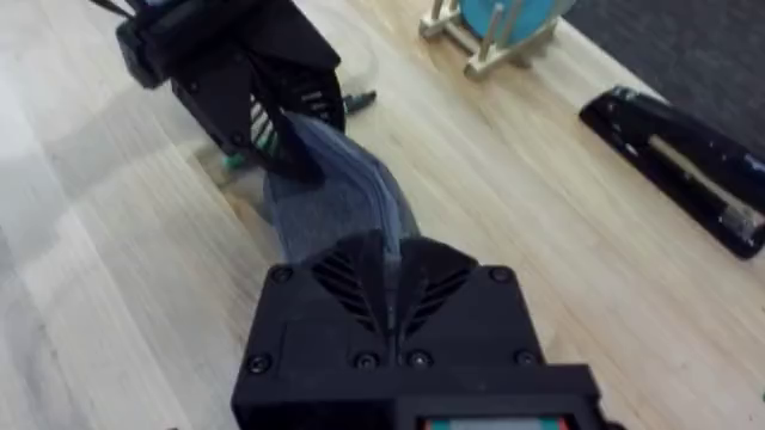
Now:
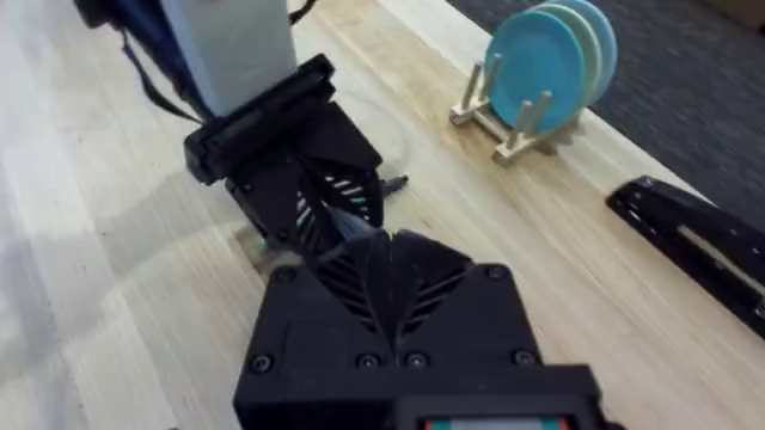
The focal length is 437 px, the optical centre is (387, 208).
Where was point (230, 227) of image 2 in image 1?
[188, 146]
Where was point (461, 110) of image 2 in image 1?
[432, 20]
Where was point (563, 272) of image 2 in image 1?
[533, 186]
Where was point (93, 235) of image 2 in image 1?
[42, 159]
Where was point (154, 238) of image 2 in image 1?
[108, 160]
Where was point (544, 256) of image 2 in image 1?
[515, 170]
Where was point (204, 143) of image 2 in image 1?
[140, 35]
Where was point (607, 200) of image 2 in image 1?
[580, 113]
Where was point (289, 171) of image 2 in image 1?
[241, 74]
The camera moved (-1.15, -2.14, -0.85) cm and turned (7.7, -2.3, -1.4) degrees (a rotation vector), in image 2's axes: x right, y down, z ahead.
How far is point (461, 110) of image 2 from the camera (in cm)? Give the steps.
Match in image 1: (432, 20)
Lens distortion: small
Without the rotation = (432, 20) rotated by (-7.7, 2.3, 1.4) degrees = (451, 87)
Parallax in y = 87 - 110 = -23 px
Pixels from centre = 87 - 208 = -121 px
Depth = (focal length × move down - pixels from centre × move ahead) / parallax = (437 × (-2.14) - (-121) × (-0.85)) / (-23) = (-935.18 - 102.85) / (-23) = -1038.03 / (-23) = 45.1 cm
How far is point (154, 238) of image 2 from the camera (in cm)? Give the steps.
Match in image 1: (108, 160)
Lens distortion: small
Without the rotation = (108, 160) rotated by (-7.7, 2.3, 1.4) degrees = (134, 213)
Parallax in y = 213 - 238 = -25 px
Pixels from centre = 213 - 208 = 5 px
Depth = (focal length × move down - pixels from centre × move ahead) / parallax = (437 × (-2.14) - 5 × (-0.85)) / (-25) = (-935.18 - (-4.25)) / (-25) = -930.93 / (-25) = 37.2 cm
